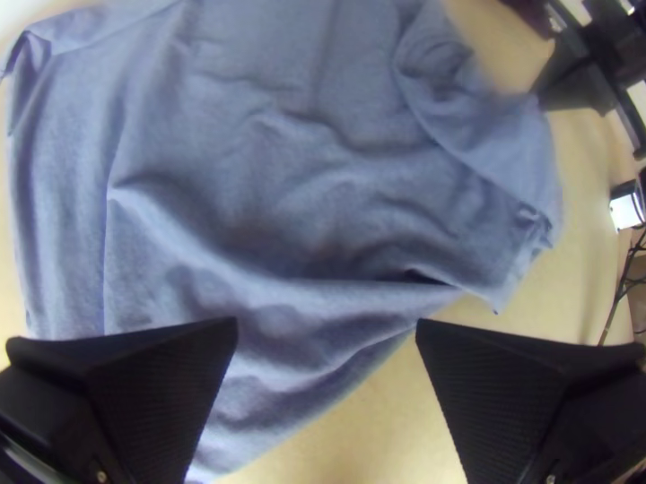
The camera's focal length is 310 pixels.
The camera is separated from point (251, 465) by 16cm.
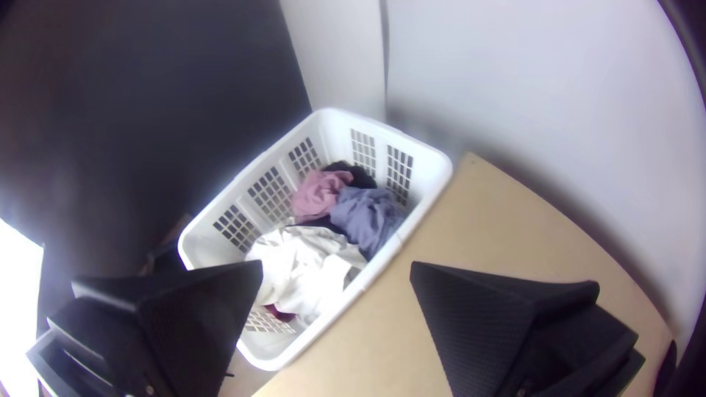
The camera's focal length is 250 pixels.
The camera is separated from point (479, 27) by 43cm.
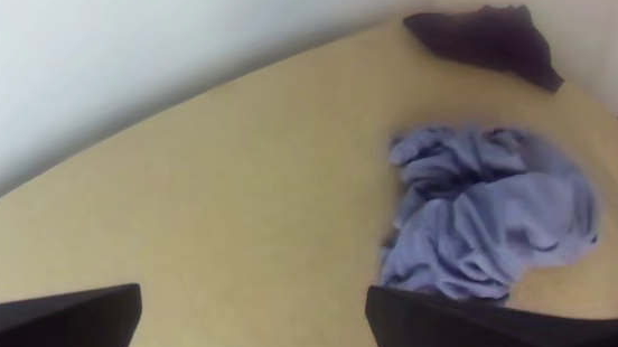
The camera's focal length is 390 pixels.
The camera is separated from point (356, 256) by 39cm.
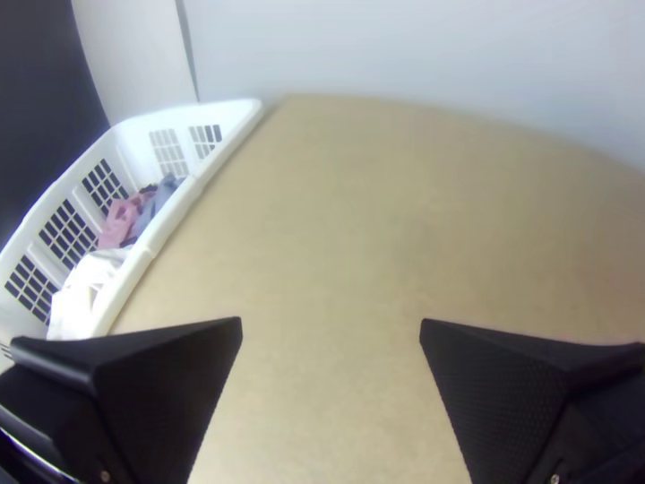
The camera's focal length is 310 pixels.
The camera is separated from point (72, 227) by 48cm.
